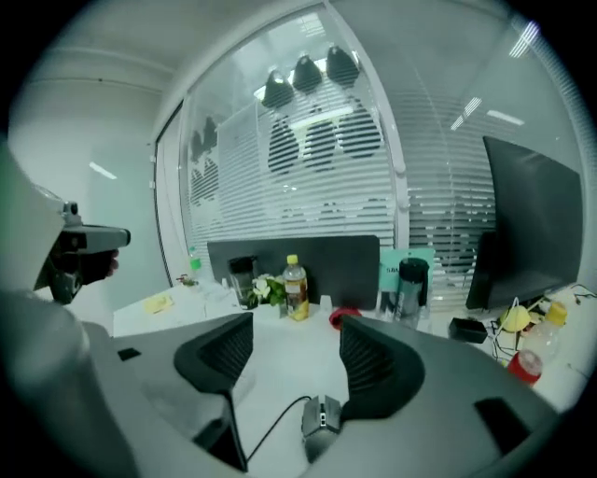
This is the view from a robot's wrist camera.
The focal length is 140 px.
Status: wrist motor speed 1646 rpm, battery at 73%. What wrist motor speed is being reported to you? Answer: 1646 rpm
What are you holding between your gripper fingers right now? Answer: Nothing, the fingers are apart.
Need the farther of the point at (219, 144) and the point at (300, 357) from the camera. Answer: The point at (219, 144).
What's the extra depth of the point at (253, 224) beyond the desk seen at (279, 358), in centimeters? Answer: About 33.6 cm.
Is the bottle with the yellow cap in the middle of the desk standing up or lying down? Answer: It is standing upright.
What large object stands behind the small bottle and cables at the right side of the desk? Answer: a black monitor
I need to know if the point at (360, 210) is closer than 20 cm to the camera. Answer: No.
